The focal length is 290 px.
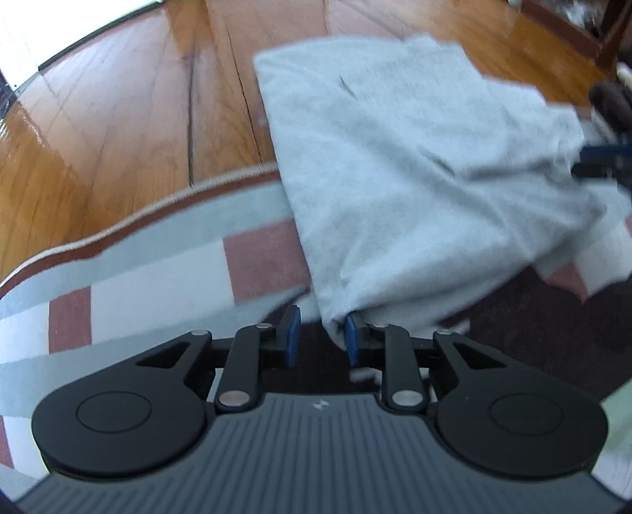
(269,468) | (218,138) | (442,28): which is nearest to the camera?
(269,468)

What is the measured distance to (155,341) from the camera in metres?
0.200

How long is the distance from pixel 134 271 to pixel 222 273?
0.088 metres

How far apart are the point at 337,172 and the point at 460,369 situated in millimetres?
193

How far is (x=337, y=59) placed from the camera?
328 mm

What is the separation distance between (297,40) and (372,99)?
0.216m

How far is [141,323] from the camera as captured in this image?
0.679ft

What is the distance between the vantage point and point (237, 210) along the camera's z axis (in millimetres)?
246

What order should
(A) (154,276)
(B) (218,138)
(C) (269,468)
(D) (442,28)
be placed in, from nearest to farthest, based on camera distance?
1. (C) (269,468)
2. (A) (154,276)
3. (B) (218,138)
4. (D) (442,28)

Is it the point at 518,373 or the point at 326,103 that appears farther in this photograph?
the point at 326,103

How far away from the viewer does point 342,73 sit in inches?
12.12

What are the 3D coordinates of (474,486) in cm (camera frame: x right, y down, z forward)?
(2.8, 4.2, 3.5)

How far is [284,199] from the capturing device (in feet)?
0.809

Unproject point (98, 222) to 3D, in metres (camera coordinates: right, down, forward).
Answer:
(-0.238, -0.036, 0.253)

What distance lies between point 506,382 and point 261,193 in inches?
9.11

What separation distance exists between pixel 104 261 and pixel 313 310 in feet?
0.691

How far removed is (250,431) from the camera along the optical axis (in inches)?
2.07

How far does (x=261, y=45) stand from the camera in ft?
1.226

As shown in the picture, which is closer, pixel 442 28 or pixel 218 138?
pixel 218 138

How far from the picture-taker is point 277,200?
0.247 metres

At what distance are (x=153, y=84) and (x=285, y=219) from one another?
360mm

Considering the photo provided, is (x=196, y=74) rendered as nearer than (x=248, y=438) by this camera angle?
No

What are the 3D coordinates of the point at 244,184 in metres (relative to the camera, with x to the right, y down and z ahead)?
(-0.067, -0.064, 0.258)
